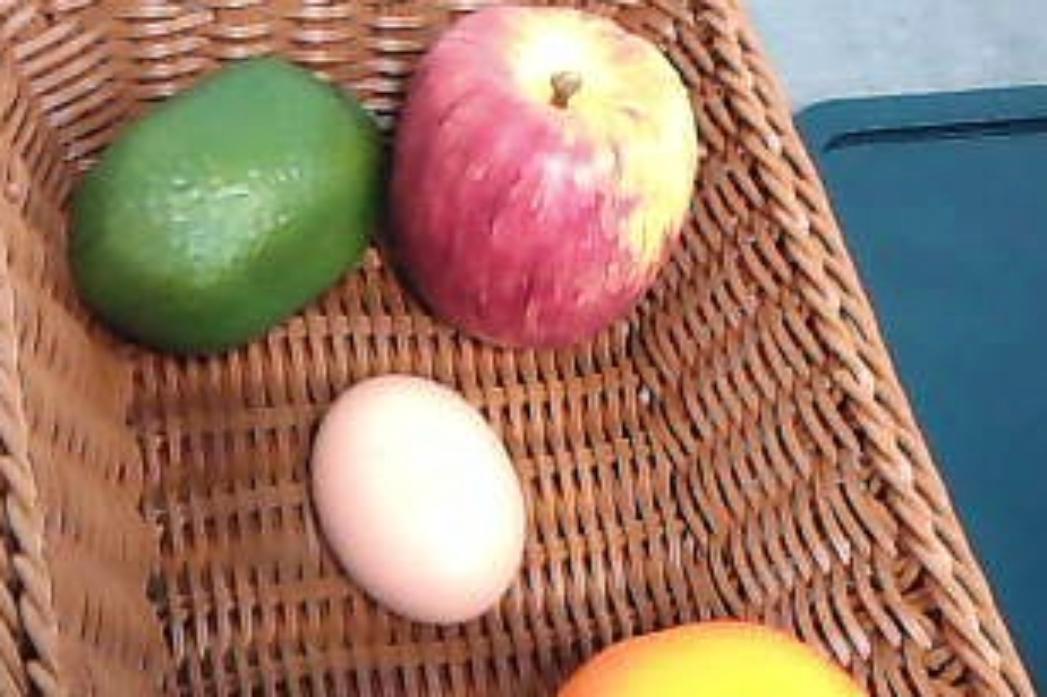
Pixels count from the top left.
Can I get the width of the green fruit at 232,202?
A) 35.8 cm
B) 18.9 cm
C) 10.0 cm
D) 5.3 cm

D)

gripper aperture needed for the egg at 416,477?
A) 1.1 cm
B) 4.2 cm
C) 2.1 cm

B)

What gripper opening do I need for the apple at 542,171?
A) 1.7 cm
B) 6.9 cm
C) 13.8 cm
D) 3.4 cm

B)

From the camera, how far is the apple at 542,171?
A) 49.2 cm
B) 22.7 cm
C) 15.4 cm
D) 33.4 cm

D)

